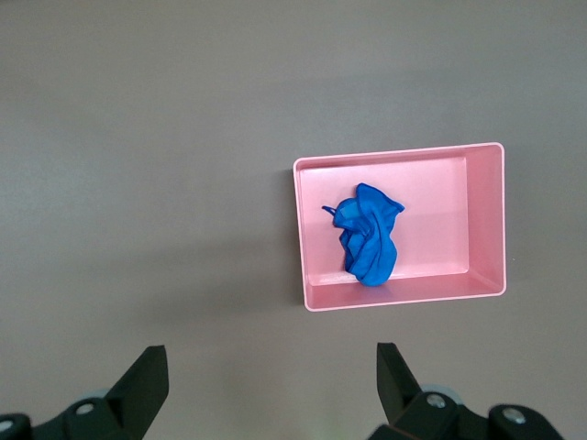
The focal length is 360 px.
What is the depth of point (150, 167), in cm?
63.6
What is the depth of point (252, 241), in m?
0.651
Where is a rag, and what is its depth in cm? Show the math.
Pixel: (367, 240)
Edges: (356, 187), (388, 277)
Apparent size = sqrt((388 - 356)^2 + (277 - 187)^2) = 96 px
Actual size ≈ 16.8 cm
Distance from the camera = focal length * actual size / apparent size = 360 * 16.8 / 96 = 63.0 cm
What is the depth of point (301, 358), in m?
0.677
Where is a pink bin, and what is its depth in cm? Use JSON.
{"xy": [404, 298], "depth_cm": 58.0}
